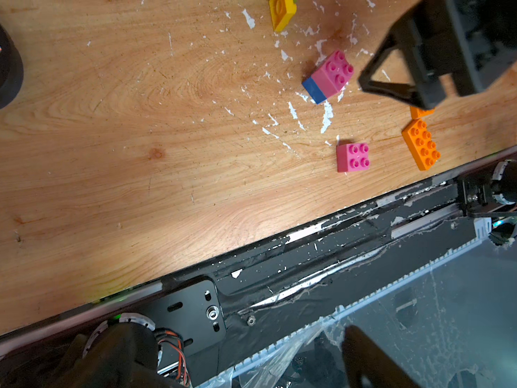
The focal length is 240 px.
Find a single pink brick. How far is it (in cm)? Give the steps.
Location: (352, 157)
Endpoints: (351, 143), (354, 171)
Apparent size = sqrt((354 - 351)**2 + (171 - 143)**2) = 28 px
Actual size ~ 3.2 cm
Distance = focal length * actual size / apparent size = 240 * 3.2 / 28 = 27.4 cm
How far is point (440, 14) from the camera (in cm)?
15.2
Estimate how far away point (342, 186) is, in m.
0.306
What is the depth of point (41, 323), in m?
0.220
